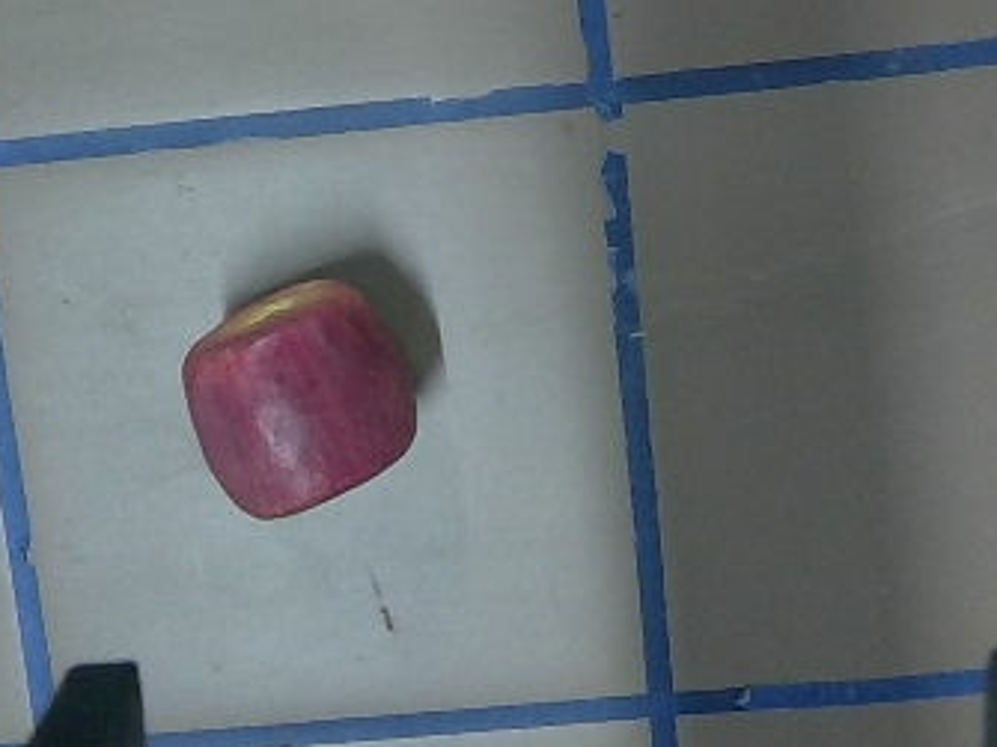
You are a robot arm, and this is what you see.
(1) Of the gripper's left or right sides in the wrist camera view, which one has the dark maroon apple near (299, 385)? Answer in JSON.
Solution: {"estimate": "left"}
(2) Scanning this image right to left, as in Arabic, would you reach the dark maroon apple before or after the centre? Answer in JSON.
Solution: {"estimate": "after"}
